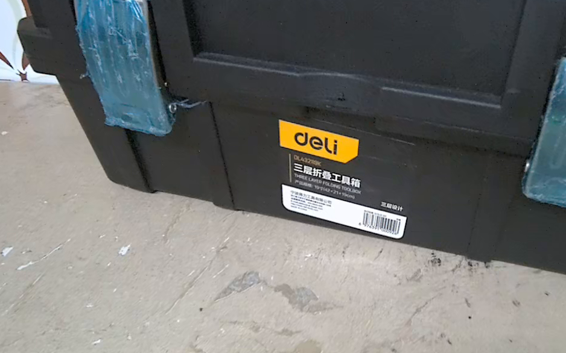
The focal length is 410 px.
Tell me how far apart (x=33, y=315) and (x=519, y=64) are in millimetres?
290

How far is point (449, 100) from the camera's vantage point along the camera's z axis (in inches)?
7.56

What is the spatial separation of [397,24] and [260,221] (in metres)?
0.169

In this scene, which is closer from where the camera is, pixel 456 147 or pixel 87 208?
pixel 456 147

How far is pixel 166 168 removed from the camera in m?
0.323

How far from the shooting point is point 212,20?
23.6cm

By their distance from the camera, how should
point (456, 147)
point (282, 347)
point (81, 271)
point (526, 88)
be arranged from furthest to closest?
point (81, 271)
point (282, 347)
point (456, 147)
point (526, 88)

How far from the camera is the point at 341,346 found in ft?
0.726

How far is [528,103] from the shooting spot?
0.174m

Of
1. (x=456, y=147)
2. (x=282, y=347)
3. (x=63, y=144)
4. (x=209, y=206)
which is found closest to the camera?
(x=456, y=147)

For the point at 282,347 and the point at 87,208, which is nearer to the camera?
the point at 282,347

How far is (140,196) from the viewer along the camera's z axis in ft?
1.144

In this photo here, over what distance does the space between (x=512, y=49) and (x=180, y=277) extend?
22.9 centimetres

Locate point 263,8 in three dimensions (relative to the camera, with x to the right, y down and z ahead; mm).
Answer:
(-7, -79, 220)

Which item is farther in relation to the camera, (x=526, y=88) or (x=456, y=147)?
(x=456, y=147)

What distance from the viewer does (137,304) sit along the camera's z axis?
0.266 meters

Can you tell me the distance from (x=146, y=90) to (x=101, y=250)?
0.110 meters

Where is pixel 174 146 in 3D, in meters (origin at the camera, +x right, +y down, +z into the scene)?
(-0.068, -0.018, 0.303)

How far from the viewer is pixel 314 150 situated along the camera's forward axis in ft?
0.832

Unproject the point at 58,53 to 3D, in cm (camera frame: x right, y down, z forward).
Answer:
(-12.5, -6.6, 28.4)

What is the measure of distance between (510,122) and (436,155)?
0.149 ft

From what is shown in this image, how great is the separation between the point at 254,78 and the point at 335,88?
0.149 ft

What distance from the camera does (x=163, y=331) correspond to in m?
0.247
